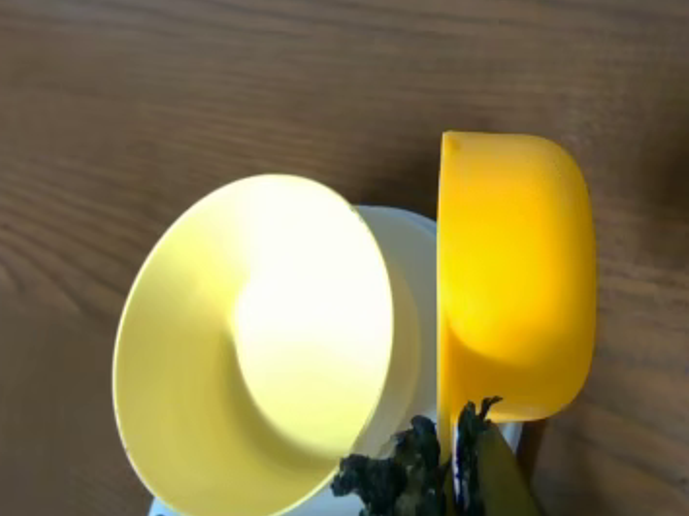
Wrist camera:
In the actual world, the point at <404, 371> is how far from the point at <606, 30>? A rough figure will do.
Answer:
18 cm.
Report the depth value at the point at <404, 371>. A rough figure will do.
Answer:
20 cm.
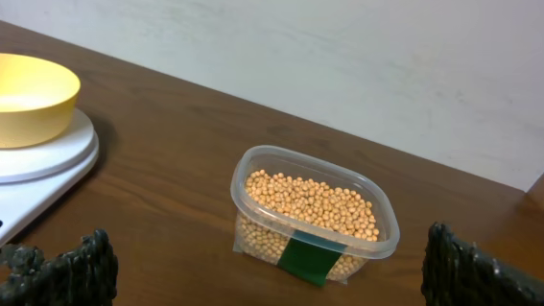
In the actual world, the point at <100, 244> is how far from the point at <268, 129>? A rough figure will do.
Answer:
45 cm.
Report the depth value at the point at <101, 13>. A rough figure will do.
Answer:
56 cm.
